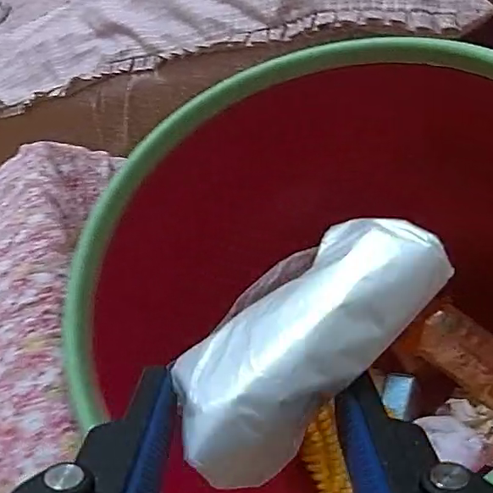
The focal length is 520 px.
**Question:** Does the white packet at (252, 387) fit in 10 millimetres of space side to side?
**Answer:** no

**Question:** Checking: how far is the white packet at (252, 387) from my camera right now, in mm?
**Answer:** ~100 millimetres

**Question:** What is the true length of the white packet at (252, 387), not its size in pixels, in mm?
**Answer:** ~69 millimetres

